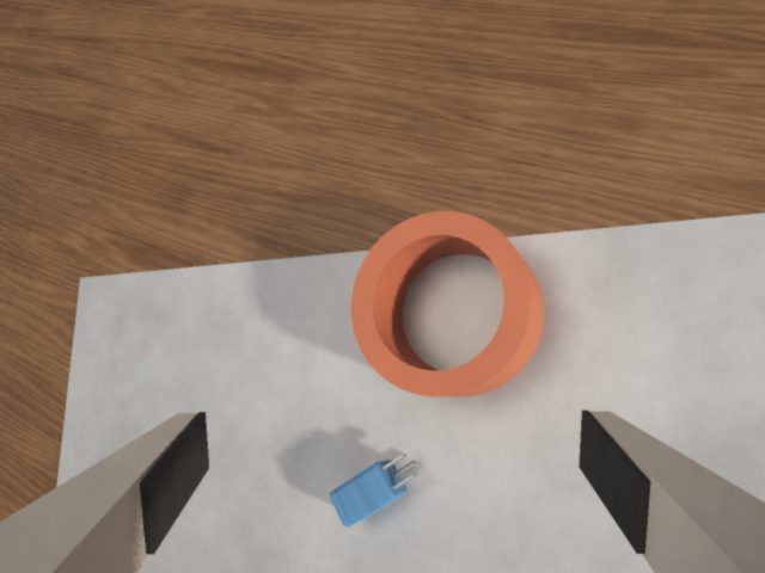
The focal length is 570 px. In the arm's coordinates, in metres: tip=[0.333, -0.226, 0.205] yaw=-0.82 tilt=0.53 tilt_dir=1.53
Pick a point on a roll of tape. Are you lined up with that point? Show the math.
Roll of tape: at (393, 284)
Going straight down, the gripper lands at: (525, 415)
Error right in the image: about -0.073 m
Error up in the image: about 0.079 m
Image right, in the arm's axes = (cos(yaw), sin(yaw)) = (cos(-0.82), sin(-0.82)) = (0.682, -0.731)
Image up, in the arm's axes = (-sin(yaw), cos(yaw)) = (0.731, 0.682)
Move = error right * image right + error up * image up = -0.073 * (0.682, -0.731) + 0.079 * (0.731, 0.682) = (0.008, 0.107) m
Target = tip + move = (0.333, -0.226) + (0.008, 0.107) = (0.341, -0.119) m
Length of the move = sqrt(0.008^2 + 0.107^2) = 0.107 m
Lined up (within 0.02 m)? 0.107 >= 0.02, so no
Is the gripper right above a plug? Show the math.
Plug: at (371, 490)
Going straight down, the gripper lands at: (525, 415)
Error right in the image: about -0.088 m
Error up in the image: about -0.043 m
Image right, in the arm's axes = (cos(yaw), sin(yaw)) = (cos(-0.82), sin(-0.82)) = (0.682, -0.731)
Image up, in the arm's axes = (-sin(yaw), cos(yaw)) = (0.731, 0.682)
Move = error right * image right + error up * image up = -0.088 * (0.682, -0.731) + (-0.043) * (0.731, 0.682) = (-0.091, 0.035) m
Target = tip + move = (0.333, -0.226) + (-0.091, 0.035) = (0.242, -0.191) m
Length of the move = sqrt((-0.091)^2 + 0.035^2) = 0.097 m
Lined up (within 0.02 m)? 0.097 >= 0.02, so no
